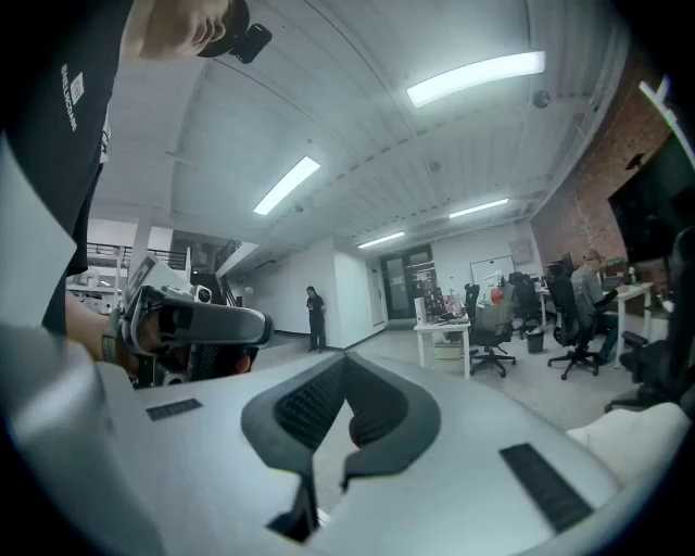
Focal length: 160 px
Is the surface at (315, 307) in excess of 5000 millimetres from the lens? no
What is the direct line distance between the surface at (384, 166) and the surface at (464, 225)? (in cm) ~340 centimetres
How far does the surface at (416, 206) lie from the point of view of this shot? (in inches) The surface at (416, 206) sits about 121 inches away.
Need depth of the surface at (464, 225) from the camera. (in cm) I'd say 383 centimetres.
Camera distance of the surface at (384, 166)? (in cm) Maybe 177 centimetres.
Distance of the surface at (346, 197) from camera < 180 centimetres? no
